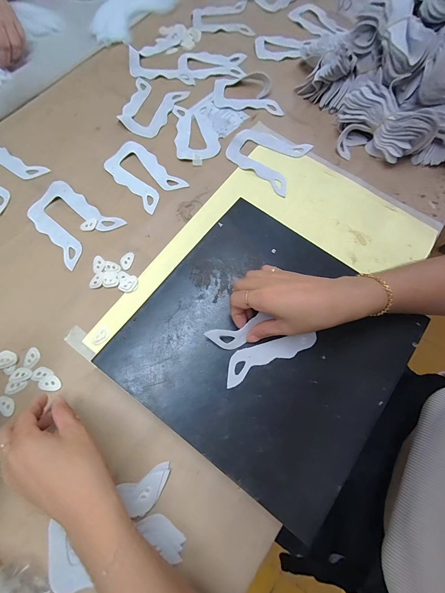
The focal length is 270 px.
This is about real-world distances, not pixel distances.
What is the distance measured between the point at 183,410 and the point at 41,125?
50.9 cm

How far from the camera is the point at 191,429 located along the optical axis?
12.09 inches

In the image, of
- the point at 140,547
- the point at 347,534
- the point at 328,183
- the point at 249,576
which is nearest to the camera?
the point at 140,547

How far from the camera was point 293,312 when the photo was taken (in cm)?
27.7

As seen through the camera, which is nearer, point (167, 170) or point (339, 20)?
point (167, 170)

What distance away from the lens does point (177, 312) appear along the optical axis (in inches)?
13.64

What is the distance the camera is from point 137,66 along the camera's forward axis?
504 mm

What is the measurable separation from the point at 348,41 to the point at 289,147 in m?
0.185

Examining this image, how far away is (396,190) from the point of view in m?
0.440

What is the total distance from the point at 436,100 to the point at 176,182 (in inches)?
15.88

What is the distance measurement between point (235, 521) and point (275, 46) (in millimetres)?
773

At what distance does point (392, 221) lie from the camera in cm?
42.6

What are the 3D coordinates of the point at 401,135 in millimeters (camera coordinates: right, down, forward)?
(270, -244, 414)

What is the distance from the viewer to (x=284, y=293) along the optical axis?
11.04 inches

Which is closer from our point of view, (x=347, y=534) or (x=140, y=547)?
(x=140, y=547)

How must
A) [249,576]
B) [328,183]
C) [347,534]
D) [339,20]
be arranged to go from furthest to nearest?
[339,20] → [328,183] → [347,534] → [249,576]

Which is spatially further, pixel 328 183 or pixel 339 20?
pixel 339 20

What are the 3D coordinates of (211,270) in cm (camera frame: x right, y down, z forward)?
(-1.5, -3.4, 36.5)

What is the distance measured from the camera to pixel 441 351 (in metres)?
1.149

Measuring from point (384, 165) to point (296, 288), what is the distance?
1.095ft

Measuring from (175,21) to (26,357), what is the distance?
0.693m

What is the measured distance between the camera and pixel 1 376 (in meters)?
0.334

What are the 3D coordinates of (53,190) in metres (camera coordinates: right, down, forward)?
(-0.251, -0.158, 0.407)
